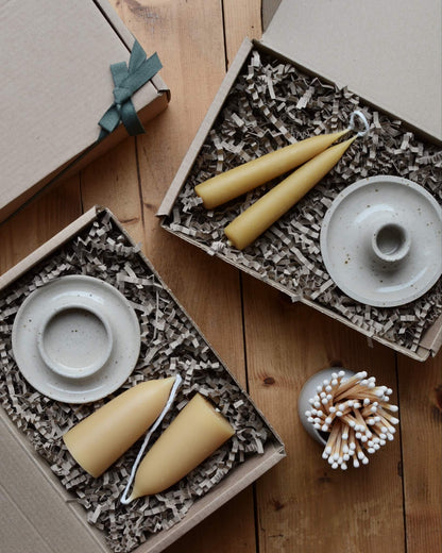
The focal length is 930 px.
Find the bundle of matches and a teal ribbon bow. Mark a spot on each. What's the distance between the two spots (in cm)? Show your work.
Bundle of matches: at (352, 417), depth ≈ 75.5 cm
Teal ribbon bow: at (128, 89), depth ≈ 75.3 cm
Offset in the image plane ≈ 32.1 cm
Depth offset = 75.5 - 75.3 = 0.2 cm
Total distance = √(offset in the image plane² + depth offset²) = √(32.1² + 0.2²) = 32.1 cm
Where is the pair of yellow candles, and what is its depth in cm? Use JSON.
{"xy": [135, 423], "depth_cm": 75.4}
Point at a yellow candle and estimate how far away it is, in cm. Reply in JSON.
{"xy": [261, 170], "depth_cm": 77.7}
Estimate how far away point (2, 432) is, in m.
0.706
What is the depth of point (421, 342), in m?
0.792
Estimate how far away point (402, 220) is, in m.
0.791
